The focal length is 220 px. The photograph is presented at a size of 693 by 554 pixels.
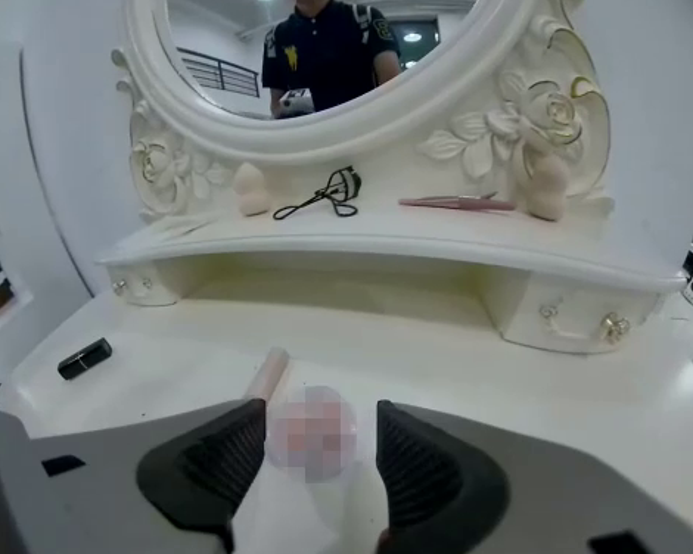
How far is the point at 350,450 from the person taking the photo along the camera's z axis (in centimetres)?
10.9

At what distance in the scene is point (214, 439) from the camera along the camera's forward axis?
0.177ft

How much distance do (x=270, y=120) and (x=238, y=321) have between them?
23.0 centimetres

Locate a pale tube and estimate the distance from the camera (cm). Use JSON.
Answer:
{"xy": [269, 373], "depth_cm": 15.1}

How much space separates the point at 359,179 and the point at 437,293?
14.9 centimetres

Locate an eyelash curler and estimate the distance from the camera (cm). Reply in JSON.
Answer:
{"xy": [320, 195], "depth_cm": 22.7}

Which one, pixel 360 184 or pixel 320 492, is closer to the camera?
pixel 320 492

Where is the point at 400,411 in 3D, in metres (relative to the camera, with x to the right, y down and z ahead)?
(0.024, 0.057, 0.085)

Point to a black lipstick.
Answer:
(84, 357)

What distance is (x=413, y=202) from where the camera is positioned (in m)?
0.212

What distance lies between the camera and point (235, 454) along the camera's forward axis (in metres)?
0.062

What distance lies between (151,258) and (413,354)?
0.285 m

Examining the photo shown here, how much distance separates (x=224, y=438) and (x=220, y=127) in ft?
0.995

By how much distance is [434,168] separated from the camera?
216mm

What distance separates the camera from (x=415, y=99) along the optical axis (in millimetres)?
175

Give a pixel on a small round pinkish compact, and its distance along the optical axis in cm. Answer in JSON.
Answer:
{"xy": [313, 420], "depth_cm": 12.5}

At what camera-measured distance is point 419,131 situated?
0.196m

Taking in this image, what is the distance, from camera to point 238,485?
0.060m

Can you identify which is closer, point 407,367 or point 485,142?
point 407,367

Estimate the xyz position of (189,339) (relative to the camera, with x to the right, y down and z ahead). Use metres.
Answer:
(-0.165, 0.066, 0.195)

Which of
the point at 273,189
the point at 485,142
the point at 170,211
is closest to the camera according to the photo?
the point at 485,142
